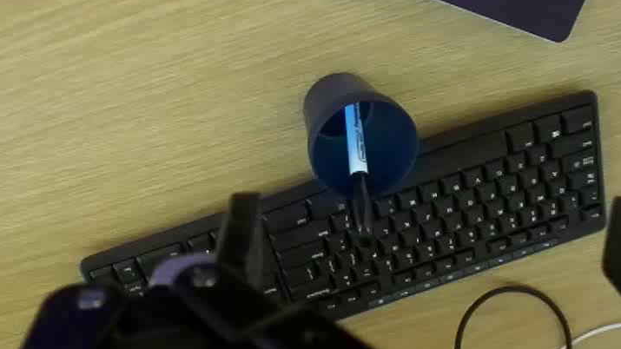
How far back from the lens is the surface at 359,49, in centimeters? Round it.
50
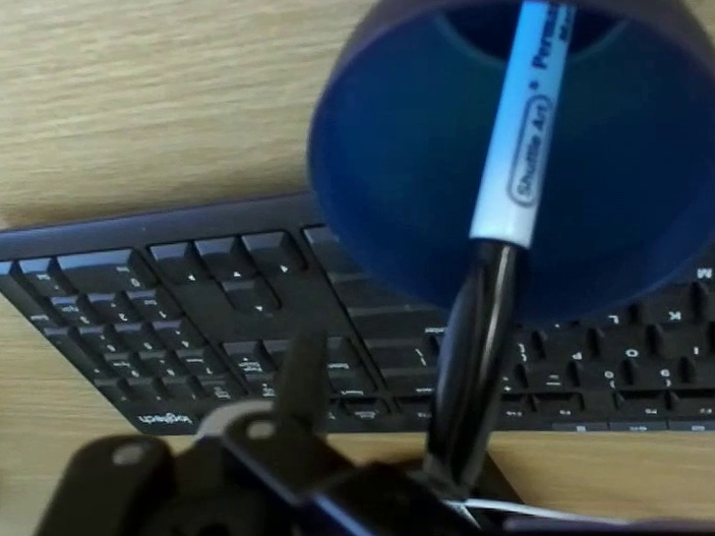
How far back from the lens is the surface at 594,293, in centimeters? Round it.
16
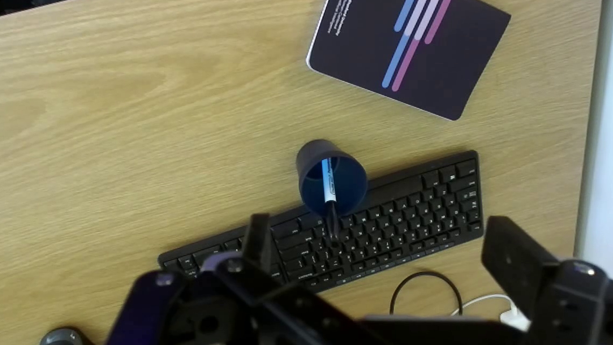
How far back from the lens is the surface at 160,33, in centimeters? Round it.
42
